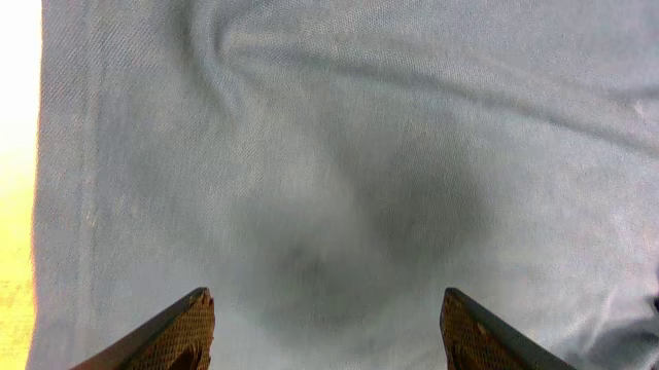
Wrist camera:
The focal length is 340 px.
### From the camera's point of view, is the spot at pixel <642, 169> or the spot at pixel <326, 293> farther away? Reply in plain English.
The spot at pixel <642, 169>, it's more distant.

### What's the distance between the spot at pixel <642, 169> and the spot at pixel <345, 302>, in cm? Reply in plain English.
Approximately 23.3 cm.

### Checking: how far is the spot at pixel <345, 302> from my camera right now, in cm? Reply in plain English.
Roughly 19.4 cm from the viewpoint.

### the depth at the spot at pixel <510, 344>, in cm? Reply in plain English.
6.3 cm, roughly.

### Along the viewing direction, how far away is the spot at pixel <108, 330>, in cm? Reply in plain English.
I'd say 15.8 cm.

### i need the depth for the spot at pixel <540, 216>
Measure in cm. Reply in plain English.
21.9 cm or so.

